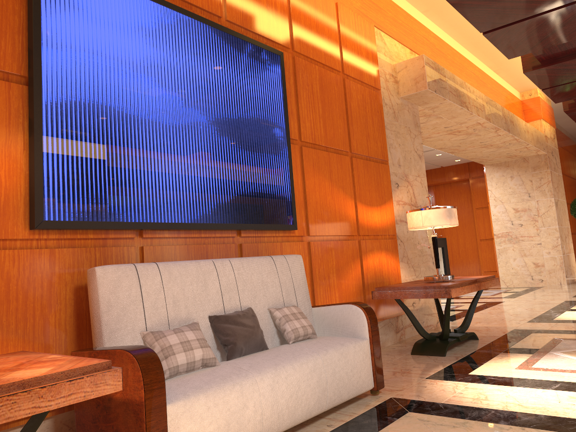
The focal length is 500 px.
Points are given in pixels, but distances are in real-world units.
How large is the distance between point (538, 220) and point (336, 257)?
7.90 m

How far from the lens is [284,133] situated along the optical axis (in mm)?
3926

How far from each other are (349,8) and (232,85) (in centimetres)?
234

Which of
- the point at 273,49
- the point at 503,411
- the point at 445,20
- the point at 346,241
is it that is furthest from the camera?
the point at 445,20

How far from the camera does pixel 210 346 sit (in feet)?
8.78

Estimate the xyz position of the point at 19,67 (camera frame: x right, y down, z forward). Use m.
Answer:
(-1.31, -0.63, 2.43)

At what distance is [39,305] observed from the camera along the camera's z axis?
2.34m

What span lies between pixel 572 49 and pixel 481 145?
274 cm

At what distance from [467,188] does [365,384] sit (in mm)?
11105

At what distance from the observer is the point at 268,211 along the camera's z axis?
3643 millimetres

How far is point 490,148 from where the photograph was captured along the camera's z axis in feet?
31.0

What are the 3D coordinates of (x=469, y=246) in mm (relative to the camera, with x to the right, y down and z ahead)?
(4777, 1328, 13084)

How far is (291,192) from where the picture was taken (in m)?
3.88

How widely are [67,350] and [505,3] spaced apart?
4928 mm

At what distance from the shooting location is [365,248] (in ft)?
15.6

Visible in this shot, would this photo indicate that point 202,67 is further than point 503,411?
Yes

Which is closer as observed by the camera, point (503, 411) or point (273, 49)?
point (503, 411)

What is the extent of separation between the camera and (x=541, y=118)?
34.8 ft

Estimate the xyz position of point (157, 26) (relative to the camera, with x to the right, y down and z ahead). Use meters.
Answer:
(-0.80, -1.05, 3.08)

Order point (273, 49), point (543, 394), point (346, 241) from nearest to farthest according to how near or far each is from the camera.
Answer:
point (543, 394) < point (273, 49) < point (346, 241)

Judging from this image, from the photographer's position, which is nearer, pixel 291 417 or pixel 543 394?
pixel 291 417

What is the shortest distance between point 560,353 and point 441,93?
10.8ft

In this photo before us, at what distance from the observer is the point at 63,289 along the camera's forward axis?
96.2 inches
